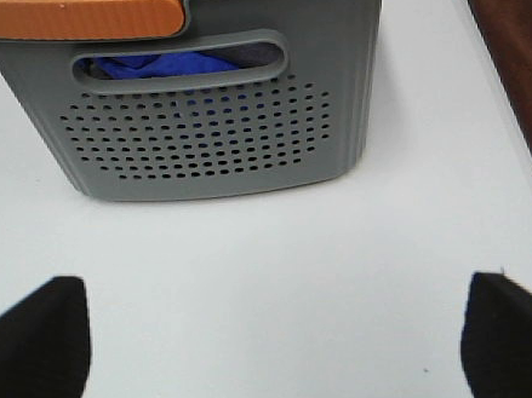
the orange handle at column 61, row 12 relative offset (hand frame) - Left by 10 cm / up by 3 cm / forward by 21 cm.
